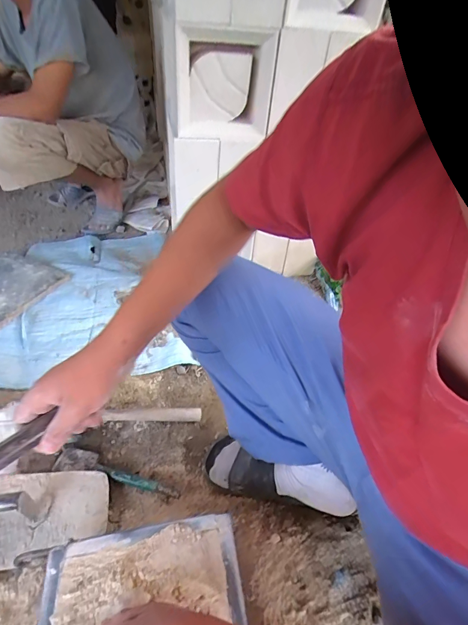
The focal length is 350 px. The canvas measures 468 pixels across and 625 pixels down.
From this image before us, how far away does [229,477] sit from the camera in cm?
62.5

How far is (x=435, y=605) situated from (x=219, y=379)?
0.370 meters

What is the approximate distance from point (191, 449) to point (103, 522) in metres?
0.194

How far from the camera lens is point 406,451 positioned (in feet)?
0.881

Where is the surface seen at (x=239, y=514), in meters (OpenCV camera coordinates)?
(0.009, 0.349, 0.612)

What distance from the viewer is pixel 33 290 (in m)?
0.965

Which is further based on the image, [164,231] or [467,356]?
[164,231]

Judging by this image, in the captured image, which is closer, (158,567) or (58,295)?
(158,567)

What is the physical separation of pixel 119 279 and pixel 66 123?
458mm

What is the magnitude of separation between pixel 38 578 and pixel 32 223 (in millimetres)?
1164

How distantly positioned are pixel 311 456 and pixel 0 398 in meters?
0.645

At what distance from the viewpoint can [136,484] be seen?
2.073 ft

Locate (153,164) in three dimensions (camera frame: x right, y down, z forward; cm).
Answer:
(-44.3, -81.1, 193.4)

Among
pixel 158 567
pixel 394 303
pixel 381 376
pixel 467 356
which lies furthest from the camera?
pixel 158 567

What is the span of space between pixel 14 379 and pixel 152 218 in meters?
0.752

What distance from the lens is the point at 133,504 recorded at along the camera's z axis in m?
0.619

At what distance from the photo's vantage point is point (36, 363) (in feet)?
2.696

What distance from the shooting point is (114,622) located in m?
0.383

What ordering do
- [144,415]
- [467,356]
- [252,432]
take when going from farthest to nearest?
[144,415] → [252,432] → [467,356]

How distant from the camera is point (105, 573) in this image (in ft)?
1.462

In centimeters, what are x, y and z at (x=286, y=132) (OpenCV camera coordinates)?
(4.4, -15.0, 29.5)

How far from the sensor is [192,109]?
813 mm

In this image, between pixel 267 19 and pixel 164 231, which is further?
pixel 164 231
